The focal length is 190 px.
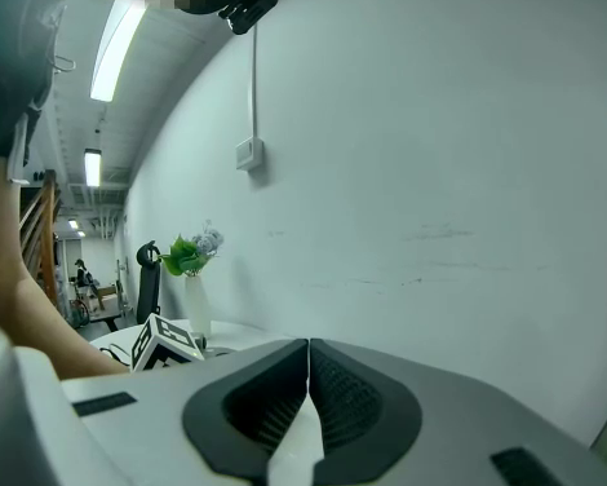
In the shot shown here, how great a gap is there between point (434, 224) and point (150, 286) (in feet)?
4.934

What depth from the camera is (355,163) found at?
16.02 inches

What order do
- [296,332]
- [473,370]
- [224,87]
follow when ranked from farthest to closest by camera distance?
1. [224,87]
2. [296,332]
3. [473,370]

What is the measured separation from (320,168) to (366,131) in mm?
137

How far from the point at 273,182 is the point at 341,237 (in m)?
0.271

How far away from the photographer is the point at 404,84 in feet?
1.059

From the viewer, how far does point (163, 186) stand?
4.220 ft

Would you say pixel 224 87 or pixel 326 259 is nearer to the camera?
pixel 326 259

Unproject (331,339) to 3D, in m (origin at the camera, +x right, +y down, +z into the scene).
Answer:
(0.069, 0.245, 0.460)

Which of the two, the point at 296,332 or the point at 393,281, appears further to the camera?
the point at 296,332

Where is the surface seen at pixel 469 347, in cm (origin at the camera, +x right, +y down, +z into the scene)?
(31.4, 19.8, 27.1)

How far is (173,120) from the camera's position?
121.7 centimetres

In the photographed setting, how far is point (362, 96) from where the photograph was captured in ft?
1.258

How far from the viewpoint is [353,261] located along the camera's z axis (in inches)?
16.56

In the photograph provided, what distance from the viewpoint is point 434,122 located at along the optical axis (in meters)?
0.299

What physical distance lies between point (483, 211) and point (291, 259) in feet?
1.478

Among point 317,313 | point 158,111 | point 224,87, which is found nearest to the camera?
point 317,313

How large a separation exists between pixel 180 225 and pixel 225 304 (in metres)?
0.606

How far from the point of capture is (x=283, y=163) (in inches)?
21.07

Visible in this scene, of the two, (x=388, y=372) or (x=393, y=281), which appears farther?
(x=393, y=281)

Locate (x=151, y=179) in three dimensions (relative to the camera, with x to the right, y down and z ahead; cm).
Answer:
(-145.6, -61.6, 158.1)

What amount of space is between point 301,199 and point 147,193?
79.56 inches

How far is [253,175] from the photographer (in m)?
0.615
